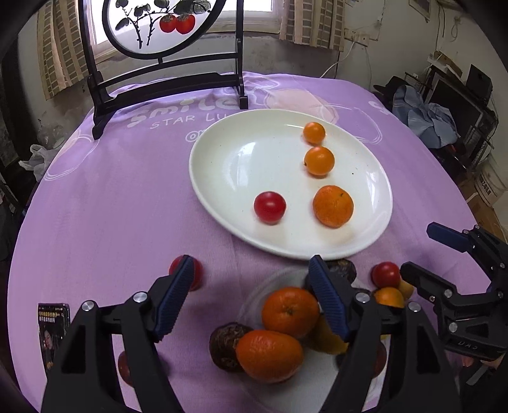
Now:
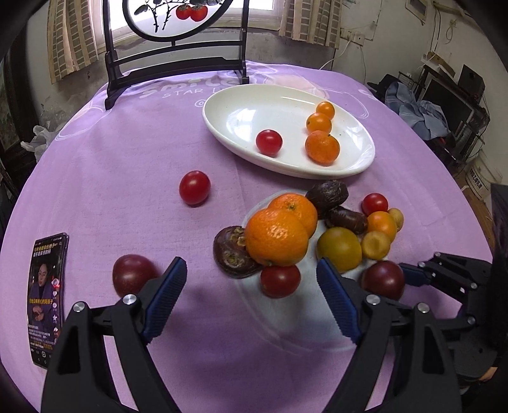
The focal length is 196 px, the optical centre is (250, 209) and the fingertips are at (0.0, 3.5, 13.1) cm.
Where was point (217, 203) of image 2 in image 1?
[212, 288]
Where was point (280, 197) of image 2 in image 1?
[278, 295]
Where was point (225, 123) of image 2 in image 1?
[218, 170]
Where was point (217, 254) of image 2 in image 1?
[214, 354]
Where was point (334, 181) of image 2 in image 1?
[343, 264]
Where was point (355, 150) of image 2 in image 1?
[370, 203]
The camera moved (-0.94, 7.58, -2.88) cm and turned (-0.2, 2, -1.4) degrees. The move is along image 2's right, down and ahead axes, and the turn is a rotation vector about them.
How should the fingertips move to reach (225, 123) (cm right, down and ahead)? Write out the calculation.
Same point in image 1: (218, 170)
Lens distortion: too large to triangulate
Depth ≈ 26.2 cm
Right of the camera ≈ -3.7 cm
Down from the camera ≈ -12.4 cm
From the fingertips = (right, down, depth) − fingertips = (-3.7, -12.4, 26.2) − (0.0, 3.5, 13.1) = (-3.7, -15.9, 13.1) cm
Is that point where the fingertips would close? no
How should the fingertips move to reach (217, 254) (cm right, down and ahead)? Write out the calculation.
Same point in image 1: (214, 354)
Lens distortion: too large to triangulate
Depth ≈ 14.0 cm
Right of the camera ≈ -2.5 cm
Down from the camera ≈ 3.3 cm
From the fingertips = (right, down, depth) − fingertips = (-2.5, 3.3, 14.0) − (0.0, 3.5, 13.1) = (-2.5, -0.2, 0.9) cm
Is that point where the fingertips would close? maybe
